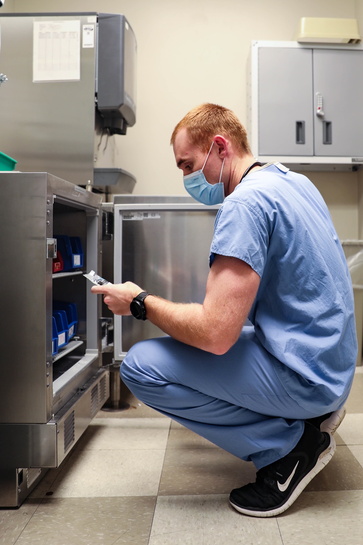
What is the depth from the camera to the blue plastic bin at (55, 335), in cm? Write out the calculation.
Edges: (54, 317), (54, 355)
Real span parallel to the image plane ≈ 11.5 cm
Span in the image = 355 - 317 = 38 px
Focal length ≈ 430 px
Depth = focal length * real span / span in the image = 430 * 11.5 / 38 = 130.1 cm
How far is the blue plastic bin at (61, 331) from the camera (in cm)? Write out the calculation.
Edges: (58, 309), (64, 345)
Real span parallel to the image plane ≈ 11.5 cm
Span in the image = sqrt((64 - 58)^2 + (345 - 309)^2) = 36 px
Depth = focal length * real span / span in the image = 430 * 11.5 / 36 = 137.4 cm
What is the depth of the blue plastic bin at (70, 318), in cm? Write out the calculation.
Edges: (53, 300), (73, 336)
Real span parallel to the image plane ≈ 14.5 cm
Span in the image = sqrt((73 - 53)^2 + (336 - 300)^2) = 41 px
Depth = focal length * real span / span in the image = 430 * 14.5 / 41 = 152.1 cm
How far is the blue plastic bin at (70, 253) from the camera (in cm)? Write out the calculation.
Edges: (66, 235), (75, 269)
Real span parallel to the image plane ≈ 11.7 cm
Span in the image = sqrt((75 - 66)^2 + (269 - 235)^2) = 35 px
Depth = focal length * real span / span in the image = 430 * 11.7 / 35 = 143.7 cm
